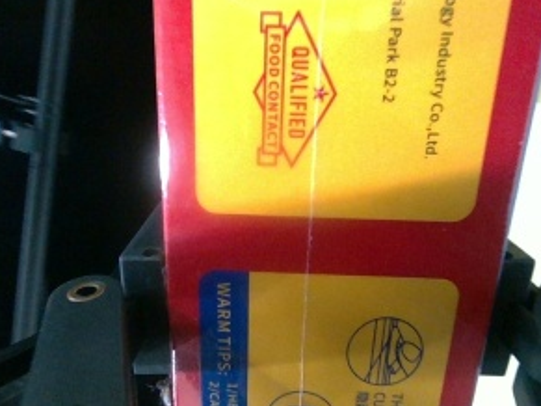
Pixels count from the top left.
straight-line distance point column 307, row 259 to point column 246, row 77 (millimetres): 31
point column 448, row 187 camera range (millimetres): 65
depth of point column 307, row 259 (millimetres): 69
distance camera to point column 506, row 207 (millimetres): 65
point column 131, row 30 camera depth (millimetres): 823
